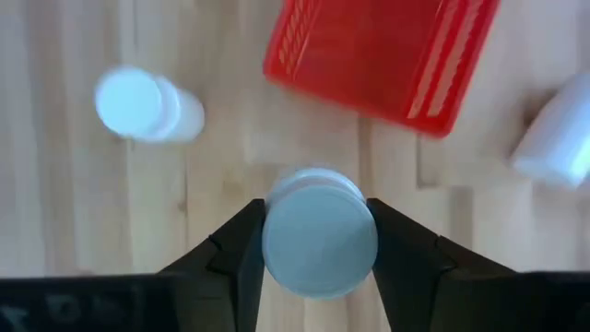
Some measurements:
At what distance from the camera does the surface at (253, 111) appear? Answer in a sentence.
Looking through the camera, the surface at (253, 111) is about 22.7 cm away.
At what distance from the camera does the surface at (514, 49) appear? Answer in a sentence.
Looking through the camera, the surface at (514, 49) is about 22.2 cm away.
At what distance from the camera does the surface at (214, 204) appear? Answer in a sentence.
Looking through the camera, the surface at (214, 204) is about 23.1 cm away.
